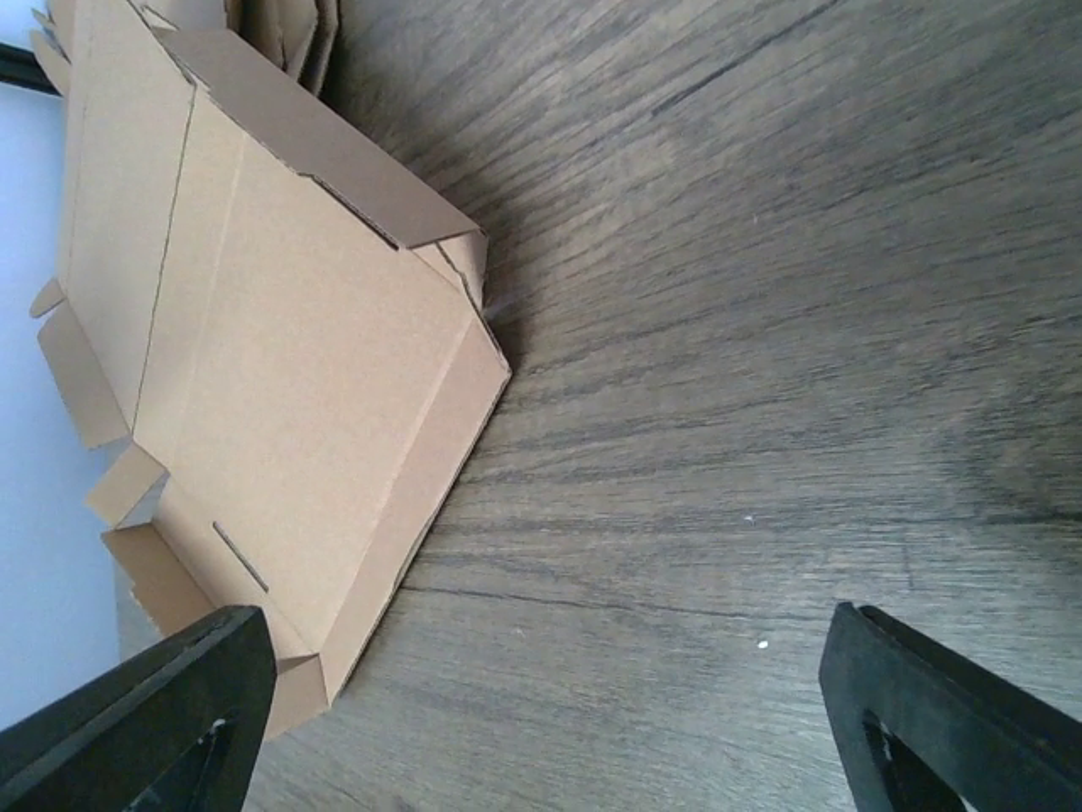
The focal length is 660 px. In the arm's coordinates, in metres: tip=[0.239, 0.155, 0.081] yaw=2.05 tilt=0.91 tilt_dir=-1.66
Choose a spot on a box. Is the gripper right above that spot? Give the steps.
Box: pixel (200, 295)
Going straight down, the gripper lands at: (785, 565)
Gap right in the image ~ -0.259 m
Gap up in the image ~ 0.086 m
Image right, in the arm's axes = (cos(yaw), sin(yaw)) = (cos(2.05), sin(2.05)) = (-0.461, 0.887)
Image up, in the arm's axes = (-sin(yaw), cos(yaw)) = (-0.887, -0.461)
Move = gap right * image right + gap up * image up = -0.259 * (-0.461, 0.887) + 0.086 * (-0.887, -0.461) = (0.043, -0.269) m
Goal = tip + move = (0.239, 0.155) + (0.043, -0.269) = (0.282, -0.114) m
Length of the move = sqrt(0.043**2 + (-0.269)**2) = 0.272 m
Lined up (within 0.02 m)? 0.272 >= 0.02, so no
